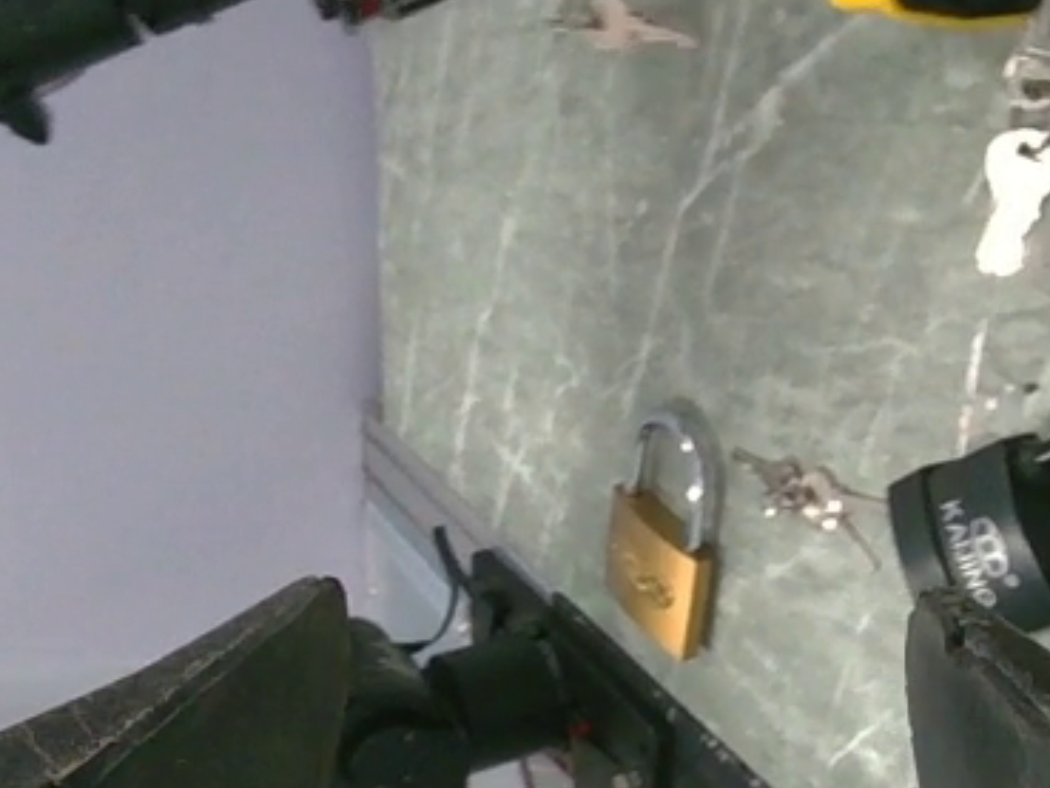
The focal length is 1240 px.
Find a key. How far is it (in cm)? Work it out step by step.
Location: (1028, 160)
Edge pixels: (1014, 271), (1027, 129)
Size in pixels = √((1027 − 1014)² + (271 − 129)²) = 143 px
Actual size ≈ 3.9 cm
Distance = focal length × actual size / size in pixels = 1240 × 3.9 / 143 = 33.8 cm
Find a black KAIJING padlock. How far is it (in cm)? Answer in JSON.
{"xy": [985, 516], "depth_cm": 34.2}
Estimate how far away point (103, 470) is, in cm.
76.7
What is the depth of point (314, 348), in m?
0.813
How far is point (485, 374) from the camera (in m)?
0.679
